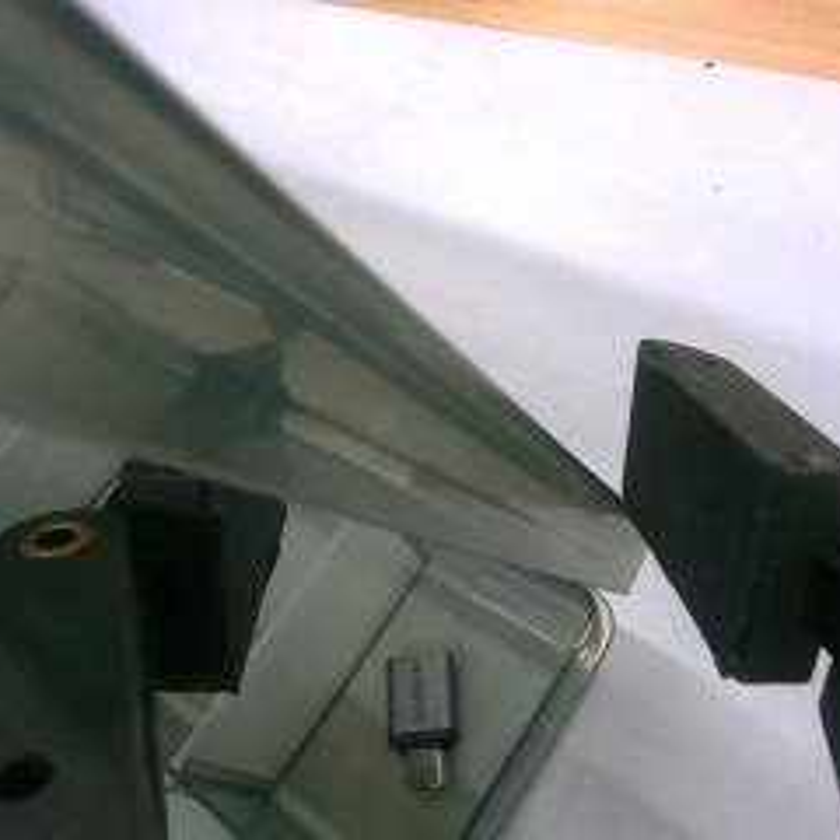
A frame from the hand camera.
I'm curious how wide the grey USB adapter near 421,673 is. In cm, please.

roughly 1.4 cm

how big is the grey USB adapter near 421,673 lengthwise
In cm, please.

Around 2.6 cm long.

